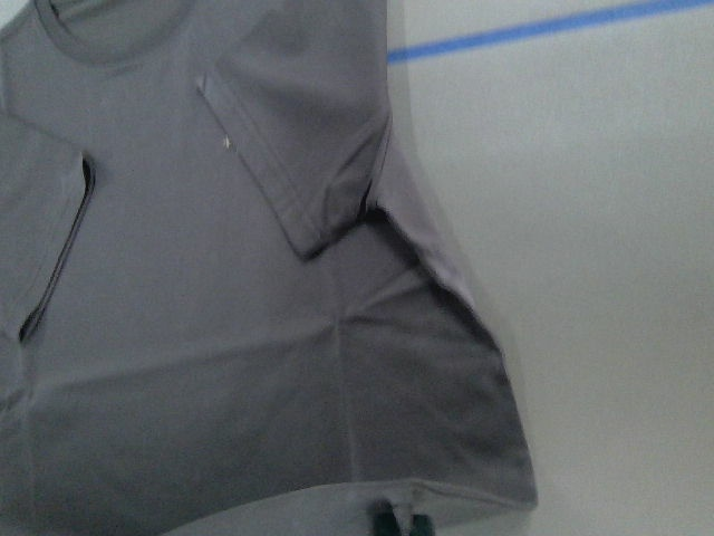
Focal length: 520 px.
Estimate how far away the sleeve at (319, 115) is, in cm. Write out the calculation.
Actual span ≈ 12.0 cm
Edges: (243, 161), (385, 77)
Apparent span = √((385 - 243)² + (161 - 77)²) = 165 px
Distance = focal length · actual span / apparent span = 520 · 12.0 / 165 = 37.8 cm
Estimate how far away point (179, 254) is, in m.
0.394
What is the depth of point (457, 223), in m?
0.337
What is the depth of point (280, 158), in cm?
37.6
